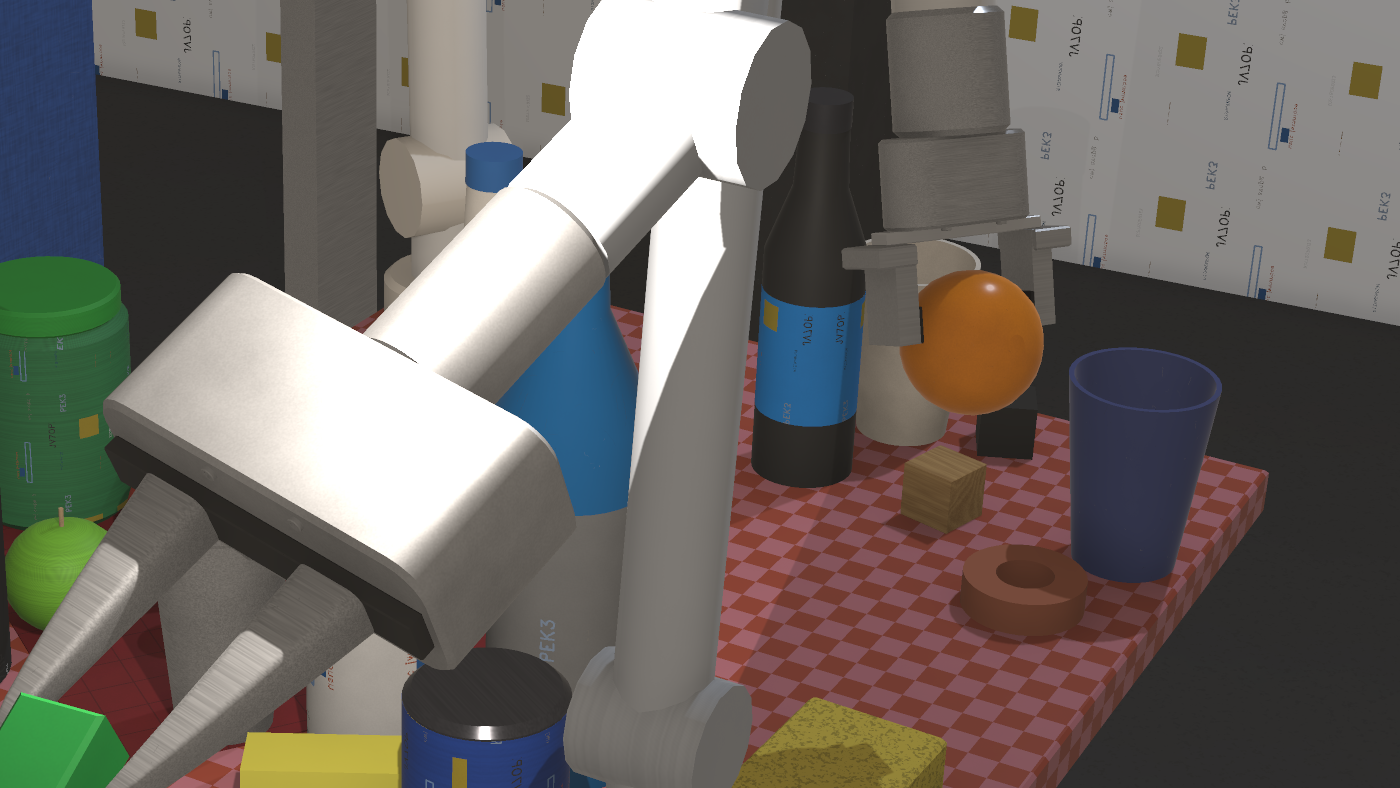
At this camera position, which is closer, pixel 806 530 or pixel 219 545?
pixel 219 545

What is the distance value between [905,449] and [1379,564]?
58.78 inches

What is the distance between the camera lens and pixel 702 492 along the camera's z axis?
1.099 meters

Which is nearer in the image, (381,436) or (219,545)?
(381,436)

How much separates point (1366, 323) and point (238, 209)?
1.499 metres

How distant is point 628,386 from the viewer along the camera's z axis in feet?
4.234

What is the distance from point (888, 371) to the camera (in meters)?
1.690

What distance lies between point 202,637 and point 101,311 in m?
0.255

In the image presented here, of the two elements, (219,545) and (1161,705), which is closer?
(219,545)

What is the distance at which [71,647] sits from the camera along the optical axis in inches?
31.30

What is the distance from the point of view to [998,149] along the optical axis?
1321 mm

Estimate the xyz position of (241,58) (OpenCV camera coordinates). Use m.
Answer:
(-0.675, -0.494, 4.178)

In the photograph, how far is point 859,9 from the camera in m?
3.026

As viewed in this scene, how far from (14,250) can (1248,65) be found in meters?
2.013

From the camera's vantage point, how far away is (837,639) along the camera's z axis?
1.501 m

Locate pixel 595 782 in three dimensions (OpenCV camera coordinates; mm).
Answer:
(-50, 186, 1359)

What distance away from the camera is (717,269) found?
106.6 centimetres
